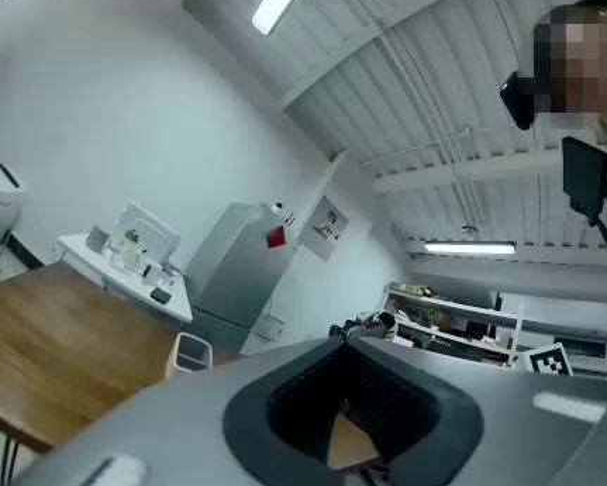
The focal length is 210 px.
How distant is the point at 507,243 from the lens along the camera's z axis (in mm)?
1743

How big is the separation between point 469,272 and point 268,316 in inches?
127.80

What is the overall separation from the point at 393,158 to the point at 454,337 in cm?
237.8

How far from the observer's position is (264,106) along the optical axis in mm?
2145

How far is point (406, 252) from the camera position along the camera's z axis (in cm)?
372.6

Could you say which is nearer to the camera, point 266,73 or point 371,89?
point 371,89

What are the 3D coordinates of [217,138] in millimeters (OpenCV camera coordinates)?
(-854, -991, 1905)

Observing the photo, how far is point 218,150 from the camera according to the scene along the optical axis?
1919 mm

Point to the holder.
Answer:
(186, 355)

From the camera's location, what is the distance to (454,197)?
7.330 ft

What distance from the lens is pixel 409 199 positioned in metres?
2.763

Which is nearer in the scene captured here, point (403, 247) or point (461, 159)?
point (461, 159)

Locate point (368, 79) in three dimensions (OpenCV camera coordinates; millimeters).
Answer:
(551, -1531, 1608)

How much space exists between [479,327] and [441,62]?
3.918 meters

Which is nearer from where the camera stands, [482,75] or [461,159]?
[482,75]

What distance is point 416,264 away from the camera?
376.2cm

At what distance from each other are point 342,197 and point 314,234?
62.8 cm

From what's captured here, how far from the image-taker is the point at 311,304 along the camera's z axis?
2.315 metres
